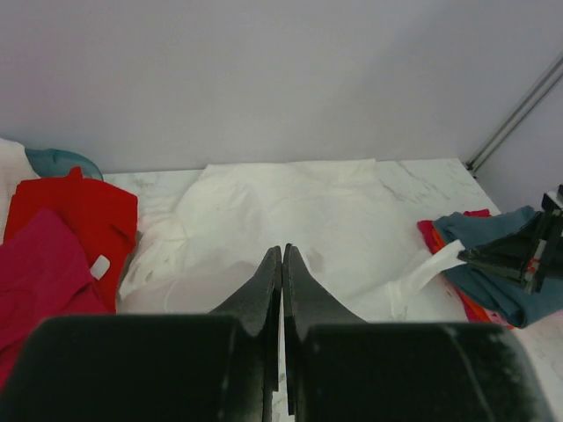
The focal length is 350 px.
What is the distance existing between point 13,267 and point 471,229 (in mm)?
704

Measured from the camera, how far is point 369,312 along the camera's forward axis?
560 mm

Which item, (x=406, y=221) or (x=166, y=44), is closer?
(x=166, y=44)

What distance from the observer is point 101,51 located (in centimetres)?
45.4

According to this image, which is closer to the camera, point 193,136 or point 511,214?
point 193,136

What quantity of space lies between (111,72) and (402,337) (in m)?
0.56

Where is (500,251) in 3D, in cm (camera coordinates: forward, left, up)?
(47.0, -29.6, -5.4)

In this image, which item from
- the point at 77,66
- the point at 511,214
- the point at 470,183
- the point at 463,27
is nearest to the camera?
the point at 77,66

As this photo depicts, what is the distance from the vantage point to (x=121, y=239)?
0.46 m

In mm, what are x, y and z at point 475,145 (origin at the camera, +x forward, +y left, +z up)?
(886, -490, 175)

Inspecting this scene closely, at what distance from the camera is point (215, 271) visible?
1.781 feet

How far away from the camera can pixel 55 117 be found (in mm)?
507

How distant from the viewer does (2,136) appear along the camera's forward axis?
19.96 inches

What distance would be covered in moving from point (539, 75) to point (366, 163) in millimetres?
416

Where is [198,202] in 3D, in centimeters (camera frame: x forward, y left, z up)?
(61.9, 15.8, 1.8)

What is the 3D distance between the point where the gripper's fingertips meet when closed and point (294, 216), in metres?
0.50

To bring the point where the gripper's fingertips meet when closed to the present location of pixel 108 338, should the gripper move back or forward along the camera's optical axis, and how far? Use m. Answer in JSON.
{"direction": "back", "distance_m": 0.117}

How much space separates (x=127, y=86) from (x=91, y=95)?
5.2 cm

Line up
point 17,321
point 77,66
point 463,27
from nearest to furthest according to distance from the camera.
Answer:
point 17,321 → point 77,66 → point 463,27

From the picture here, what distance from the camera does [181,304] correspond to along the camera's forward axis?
0.50 metres

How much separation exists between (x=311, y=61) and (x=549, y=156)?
0.60 meters

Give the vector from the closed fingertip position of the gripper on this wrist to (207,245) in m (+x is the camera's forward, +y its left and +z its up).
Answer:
(0.419, 0.129, -0.036)

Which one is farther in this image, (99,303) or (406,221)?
(406,221)

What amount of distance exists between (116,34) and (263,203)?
34.8 centimetres

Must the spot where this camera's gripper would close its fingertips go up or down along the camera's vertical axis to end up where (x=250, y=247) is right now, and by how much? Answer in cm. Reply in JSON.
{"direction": "down", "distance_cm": 4.0}

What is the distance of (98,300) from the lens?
1.177 ft

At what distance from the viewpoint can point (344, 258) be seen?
61.8 cm
